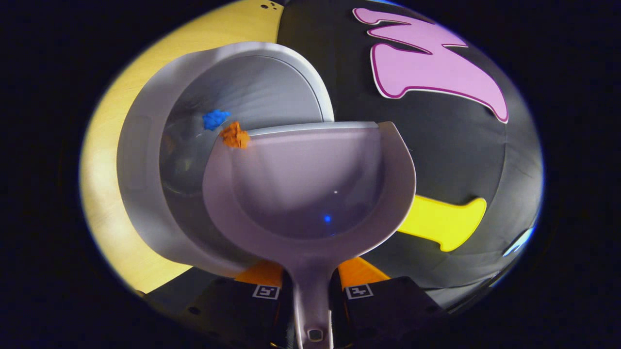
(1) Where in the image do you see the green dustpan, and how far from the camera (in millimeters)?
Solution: I'd need a view that shows the green dustpan, and this one doesn't.
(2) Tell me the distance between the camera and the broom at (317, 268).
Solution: This photo doesn't show any broom.
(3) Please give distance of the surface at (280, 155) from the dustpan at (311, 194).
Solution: approximately 54mm
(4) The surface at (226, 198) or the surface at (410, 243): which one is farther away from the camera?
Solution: the surface at (410, 243)
